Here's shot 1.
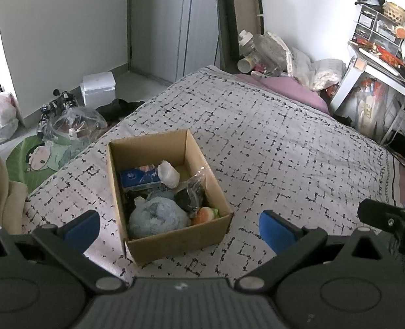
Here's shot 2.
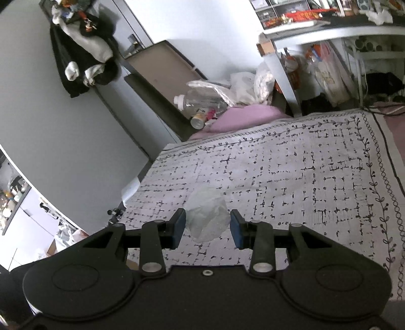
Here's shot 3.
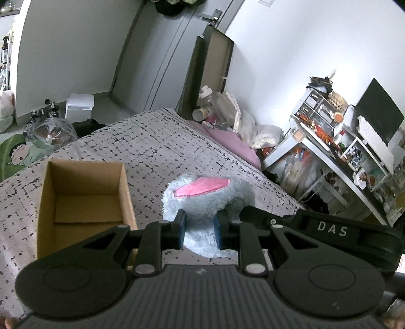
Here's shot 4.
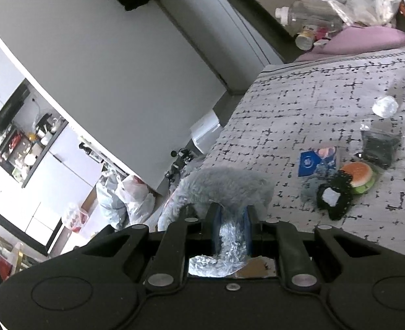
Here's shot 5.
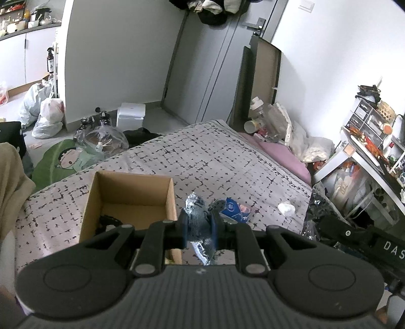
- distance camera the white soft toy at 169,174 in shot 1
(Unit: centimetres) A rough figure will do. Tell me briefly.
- 43cm or so.
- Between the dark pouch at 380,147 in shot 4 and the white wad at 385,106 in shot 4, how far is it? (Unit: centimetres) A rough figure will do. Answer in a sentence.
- That's roughly 9cm.
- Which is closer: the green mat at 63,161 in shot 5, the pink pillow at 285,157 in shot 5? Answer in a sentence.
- The pink pillow is in front.
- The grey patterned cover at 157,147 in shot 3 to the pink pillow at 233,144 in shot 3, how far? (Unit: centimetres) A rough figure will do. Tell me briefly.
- 35cm
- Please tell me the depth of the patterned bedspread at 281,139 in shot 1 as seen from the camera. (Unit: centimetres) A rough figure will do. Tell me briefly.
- About 61cm.
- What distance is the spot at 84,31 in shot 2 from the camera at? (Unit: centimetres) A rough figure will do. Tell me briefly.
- Around 73cm.
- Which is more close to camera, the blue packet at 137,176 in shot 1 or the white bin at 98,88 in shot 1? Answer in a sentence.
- It's the blue packet.
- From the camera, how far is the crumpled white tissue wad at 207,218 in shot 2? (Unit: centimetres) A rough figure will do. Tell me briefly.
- Somewhere near 13cm.
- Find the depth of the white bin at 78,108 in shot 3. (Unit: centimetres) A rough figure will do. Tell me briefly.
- 103cm from the camera.
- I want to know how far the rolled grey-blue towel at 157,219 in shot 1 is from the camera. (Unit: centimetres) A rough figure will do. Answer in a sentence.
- I'd say 34cm.
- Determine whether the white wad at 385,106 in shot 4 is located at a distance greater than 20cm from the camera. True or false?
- True.
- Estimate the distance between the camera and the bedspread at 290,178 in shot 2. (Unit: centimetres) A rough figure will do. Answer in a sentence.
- The bedspread at 290,178 in shot 2 sits about 35cm away.
